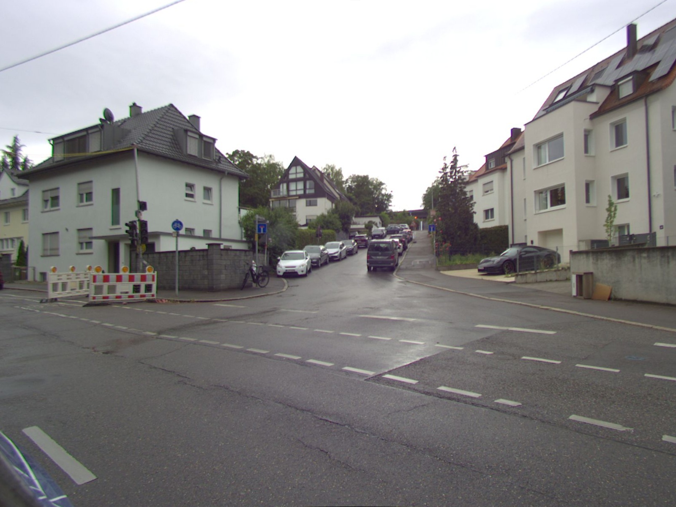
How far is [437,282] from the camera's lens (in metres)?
19.9

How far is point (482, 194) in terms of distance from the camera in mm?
45767

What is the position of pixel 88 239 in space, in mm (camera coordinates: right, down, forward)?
(-15826, -849, 27537)

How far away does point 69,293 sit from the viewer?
20928 millimetres

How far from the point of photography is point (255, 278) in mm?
18932

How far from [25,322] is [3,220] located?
4439 cm

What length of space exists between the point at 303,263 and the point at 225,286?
7460mm

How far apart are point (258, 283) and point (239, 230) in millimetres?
13735

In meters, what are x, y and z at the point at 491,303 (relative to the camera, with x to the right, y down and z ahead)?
(4.50, 1.41, 12.13)

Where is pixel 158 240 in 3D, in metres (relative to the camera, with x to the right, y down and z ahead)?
(-9.28, -0.64, 22.33)

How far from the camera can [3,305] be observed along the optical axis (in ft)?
51.7

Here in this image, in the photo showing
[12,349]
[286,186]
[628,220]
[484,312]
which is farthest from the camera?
[286,186]

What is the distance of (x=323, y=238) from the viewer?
41.6m

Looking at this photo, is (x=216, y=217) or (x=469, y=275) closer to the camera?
(x=469, y=275)

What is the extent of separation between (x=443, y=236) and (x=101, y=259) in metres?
22.6

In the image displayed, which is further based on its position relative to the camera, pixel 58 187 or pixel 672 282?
pixel 58 187

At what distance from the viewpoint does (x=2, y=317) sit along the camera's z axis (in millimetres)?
12181

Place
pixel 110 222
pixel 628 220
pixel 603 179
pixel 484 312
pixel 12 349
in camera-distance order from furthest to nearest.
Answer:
pixel 110 222, pixel 603 179, pixel 628 220, pixel 484 312, pixel 12 349

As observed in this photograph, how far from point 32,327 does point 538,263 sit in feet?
63.0

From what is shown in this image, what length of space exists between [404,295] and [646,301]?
24.0ft

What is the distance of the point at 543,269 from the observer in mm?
19618

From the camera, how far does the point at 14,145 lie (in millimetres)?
79224
